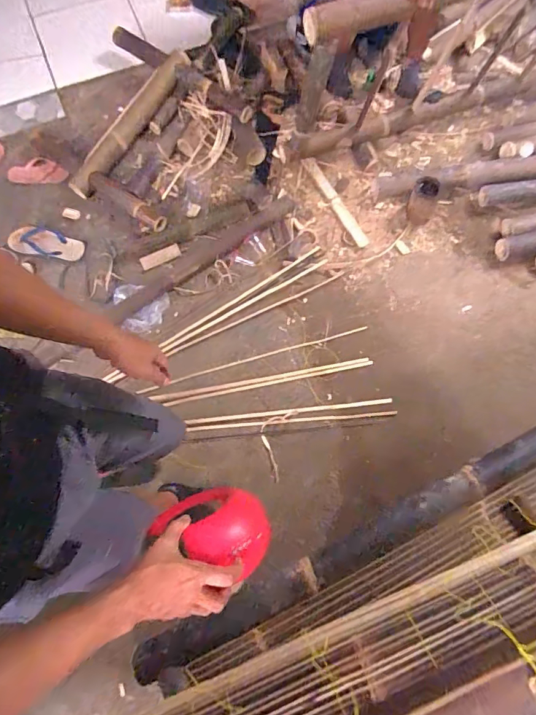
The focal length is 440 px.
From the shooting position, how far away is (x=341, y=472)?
143.6 cm

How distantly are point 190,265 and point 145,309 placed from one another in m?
0.242

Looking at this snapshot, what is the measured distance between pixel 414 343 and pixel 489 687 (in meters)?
1.260

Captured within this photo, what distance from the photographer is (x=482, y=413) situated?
1513mm

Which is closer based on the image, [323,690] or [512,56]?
[323,690]

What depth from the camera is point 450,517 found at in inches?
39.59

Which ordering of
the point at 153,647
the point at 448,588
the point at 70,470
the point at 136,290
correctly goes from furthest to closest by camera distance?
the point at 136,290, the point at 153,647, the point at 448,588, the point at 70,470

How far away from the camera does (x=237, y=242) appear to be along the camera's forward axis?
1685 mm

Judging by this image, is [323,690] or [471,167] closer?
[323,690]

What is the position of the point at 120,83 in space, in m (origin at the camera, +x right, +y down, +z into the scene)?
(-0.608, -1.126, 1.853)

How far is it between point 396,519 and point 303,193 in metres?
1.281

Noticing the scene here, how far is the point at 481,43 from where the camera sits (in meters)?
1.954

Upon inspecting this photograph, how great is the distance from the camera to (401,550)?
3.250 ft

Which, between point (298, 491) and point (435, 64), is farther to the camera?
point (435, 64)

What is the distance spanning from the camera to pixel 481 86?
6.190ft

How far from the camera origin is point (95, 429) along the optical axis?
0.688m

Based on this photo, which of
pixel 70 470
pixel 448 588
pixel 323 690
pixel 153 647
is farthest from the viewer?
pixel 153 647

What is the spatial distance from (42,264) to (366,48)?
62.36 inches

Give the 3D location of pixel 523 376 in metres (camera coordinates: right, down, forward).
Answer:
(0.946, 0.070, 1.627)

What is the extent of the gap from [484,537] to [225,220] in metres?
1.356

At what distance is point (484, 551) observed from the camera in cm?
94.2

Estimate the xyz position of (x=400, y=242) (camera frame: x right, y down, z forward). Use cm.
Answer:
(50.4, -43.9, 169.5)

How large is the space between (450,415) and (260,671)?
985mm
